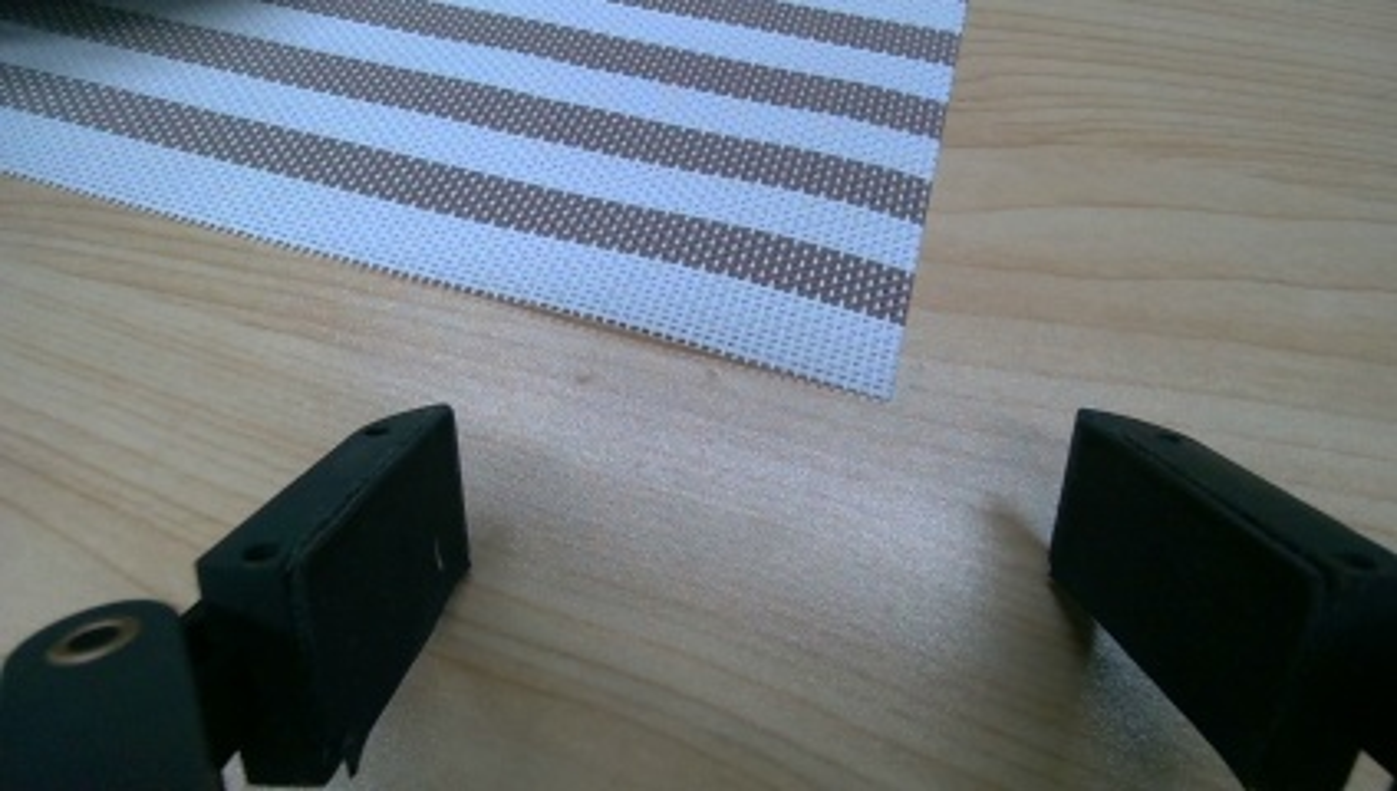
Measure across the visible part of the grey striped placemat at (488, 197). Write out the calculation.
Real size ≈ 15.1 cm
Edge pixels: (113, 197), (927, 197)
Apparent size = 927 - 113 = 814 px
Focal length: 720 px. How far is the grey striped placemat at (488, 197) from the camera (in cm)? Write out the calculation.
Depth = focal length · real size / apparent size = 720 · 15.1 / 814 = 13.4 cm
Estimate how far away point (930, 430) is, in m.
0.110
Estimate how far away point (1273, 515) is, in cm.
6.1
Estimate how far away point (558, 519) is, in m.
0.103
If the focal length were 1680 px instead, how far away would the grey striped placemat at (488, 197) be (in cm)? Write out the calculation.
Depth = focal length · real size / apparent size = 1680 · 15.1 / 814 = 31.2 cm
